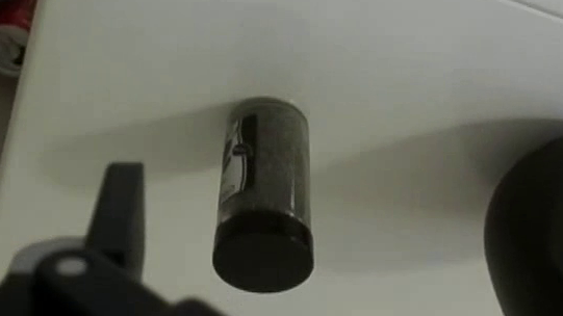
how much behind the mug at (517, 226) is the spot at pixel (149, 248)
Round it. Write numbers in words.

Four inches

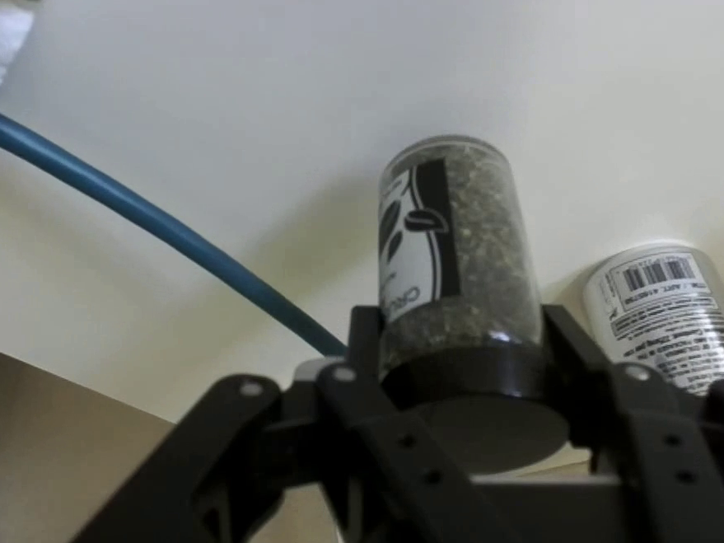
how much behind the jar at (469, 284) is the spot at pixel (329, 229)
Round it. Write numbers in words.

Four inches

